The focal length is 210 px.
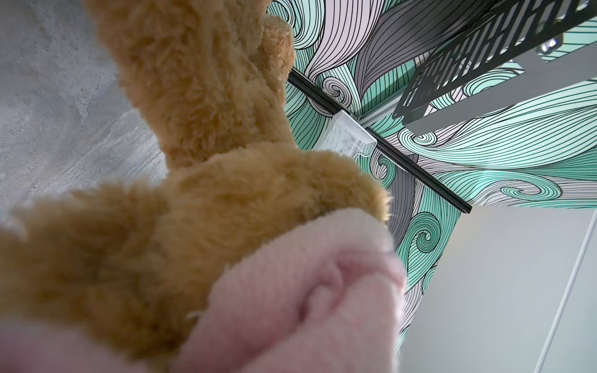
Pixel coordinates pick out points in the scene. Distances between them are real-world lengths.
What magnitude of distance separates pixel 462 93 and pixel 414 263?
0.672m

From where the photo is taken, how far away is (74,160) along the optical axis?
0.217m

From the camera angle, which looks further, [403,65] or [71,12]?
[403,65]

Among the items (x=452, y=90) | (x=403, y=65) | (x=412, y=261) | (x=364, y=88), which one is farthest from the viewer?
(x=412, y=261)

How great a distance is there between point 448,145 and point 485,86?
15.40 inches

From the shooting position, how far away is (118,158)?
280 mm

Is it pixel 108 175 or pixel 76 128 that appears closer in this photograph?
pixel 76 128

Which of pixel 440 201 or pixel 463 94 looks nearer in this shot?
pixel 463 94

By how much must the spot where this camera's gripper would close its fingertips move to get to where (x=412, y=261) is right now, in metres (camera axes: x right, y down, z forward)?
(0.451, 0.196, 0.700)

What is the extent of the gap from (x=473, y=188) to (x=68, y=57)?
3.162 ft

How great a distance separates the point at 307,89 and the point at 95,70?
0.597 metres

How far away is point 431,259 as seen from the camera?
2.656 ft

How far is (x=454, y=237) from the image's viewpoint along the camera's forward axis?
796 millimetres

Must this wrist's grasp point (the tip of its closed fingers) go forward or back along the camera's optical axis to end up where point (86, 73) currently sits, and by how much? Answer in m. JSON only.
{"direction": "forward", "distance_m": 0.090}

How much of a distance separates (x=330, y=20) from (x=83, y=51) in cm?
46.8

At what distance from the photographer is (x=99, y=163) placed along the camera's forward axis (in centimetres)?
25.3

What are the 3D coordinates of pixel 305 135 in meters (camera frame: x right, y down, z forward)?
(0.038, -0.181, 0.716)

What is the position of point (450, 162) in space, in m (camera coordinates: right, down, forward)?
(0.493, -0.088, 0.659)

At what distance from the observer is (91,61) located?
0.599 feet

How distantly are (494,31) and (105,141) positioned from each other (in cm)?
48.7

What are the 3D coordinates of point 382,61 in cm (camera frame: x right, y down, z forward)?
(20.7, -28.4, 48.7)

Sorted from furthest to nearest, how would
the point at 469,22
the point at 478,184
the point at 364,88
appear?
the point at 478,184
the point at 364,88
the point at 469,22

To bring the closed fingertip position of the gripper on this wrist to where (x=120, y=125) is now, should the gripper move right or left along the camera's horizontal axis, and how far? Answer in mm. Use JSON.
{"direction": "left", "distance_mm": 208}

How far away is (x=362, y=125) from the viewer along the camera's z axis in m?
0.691

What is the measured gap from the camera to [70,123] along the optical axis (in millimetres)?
194

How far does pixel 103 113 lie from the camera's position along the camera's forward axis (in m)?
0.221

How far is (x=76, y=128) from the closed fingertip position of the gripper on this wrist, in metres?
0.260
